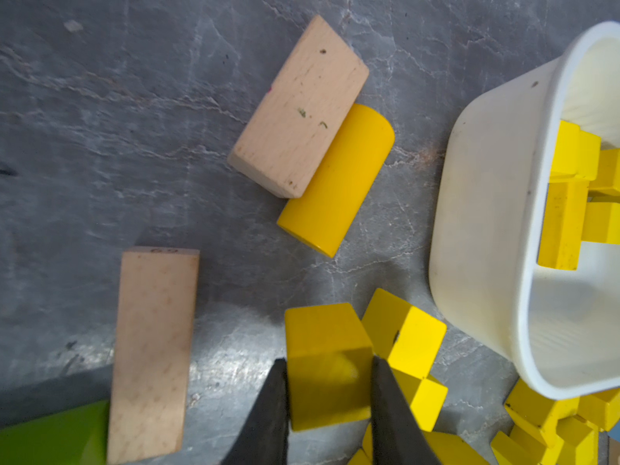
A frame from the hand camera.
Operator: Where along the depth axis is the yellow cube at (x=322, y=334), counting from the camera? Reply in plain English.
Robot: Depth: 9.1 cm.
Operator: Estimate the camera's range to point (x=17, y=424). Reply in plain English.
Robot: Approximately 10.2 cm.
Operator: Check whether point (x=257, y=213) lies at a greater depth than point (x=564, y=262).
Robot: no
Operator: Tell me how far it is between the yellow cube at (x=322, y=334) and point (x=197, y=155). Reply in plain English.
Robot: roughly 8.5 cm
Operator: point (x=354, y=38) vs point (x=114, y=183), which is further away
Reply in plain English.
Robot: Point (x=354, y=38) is the farther one.
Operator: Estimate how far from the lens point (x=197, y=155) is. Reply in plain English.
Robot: Estimated at 11.3 cm.
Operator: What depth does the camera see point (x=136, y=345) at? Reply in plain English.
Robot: Estimated at 9.9 cm.
